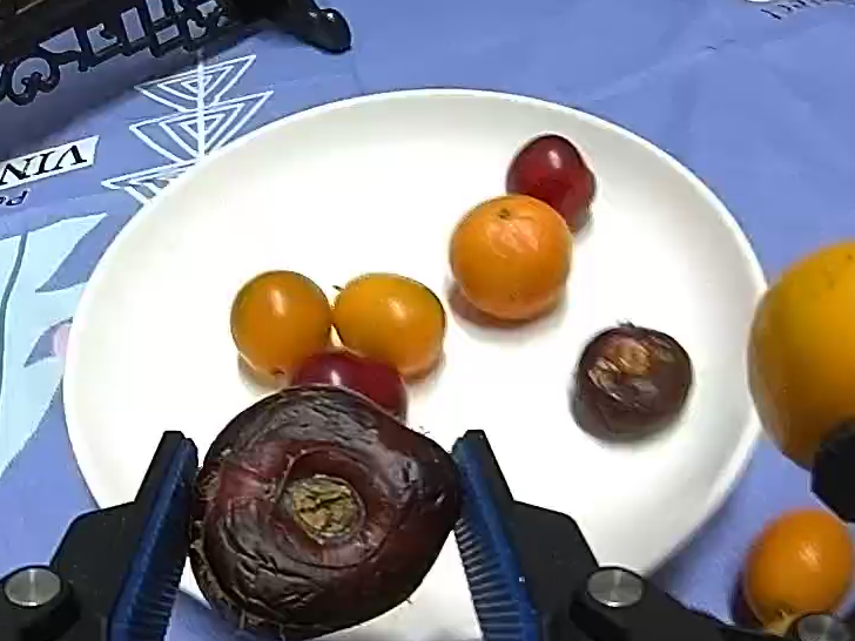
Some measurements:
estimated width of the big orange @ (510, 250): 0.044 metres
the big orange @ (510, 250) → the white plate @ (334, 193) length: 0.112 metres
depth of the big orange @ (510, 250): 0.244 metres
